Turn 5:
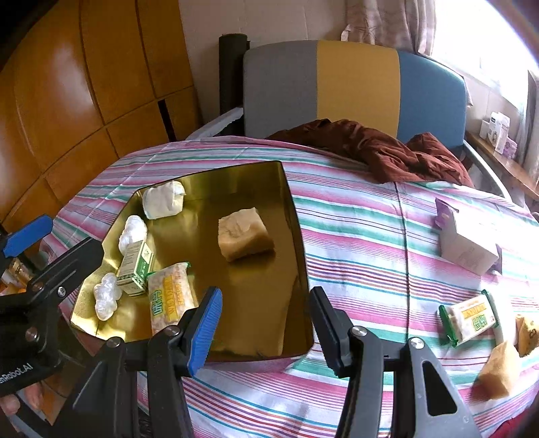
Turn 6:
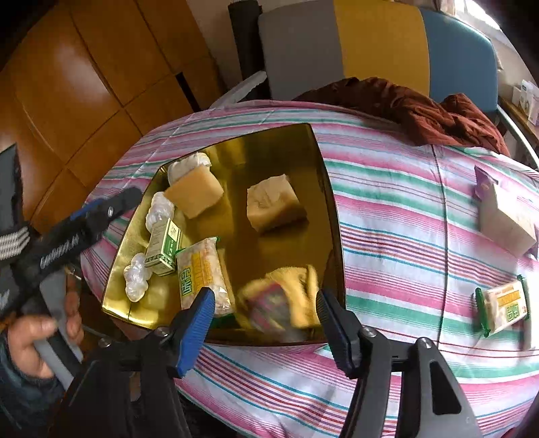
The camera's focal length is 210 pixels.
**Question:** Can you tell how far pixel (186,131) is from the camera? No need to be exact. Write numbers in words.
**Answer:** Fifty-three centimetres.

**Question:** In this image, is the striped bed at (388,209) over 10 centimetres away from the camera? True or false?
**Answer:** True.

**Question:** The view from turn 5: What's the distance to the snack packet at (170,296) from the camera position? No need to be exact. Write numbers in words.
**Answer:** Nineteen centimetres.

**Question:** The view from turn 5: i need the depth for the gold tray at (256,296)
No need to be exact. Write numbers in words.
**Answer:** Twenty-two centimetres.

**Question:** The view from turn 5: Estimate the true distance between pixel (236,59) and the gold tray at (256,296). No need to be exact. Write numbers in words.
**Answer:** One hundred twenty-one centimetres.

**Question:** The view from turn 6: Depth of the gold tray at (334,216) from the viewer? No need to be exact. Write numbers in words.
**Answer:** Seventeen centimetres.

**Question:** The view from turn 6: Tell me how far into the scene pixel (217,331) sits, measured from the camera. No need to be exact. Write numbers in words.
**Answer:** Nineteen centimetres.

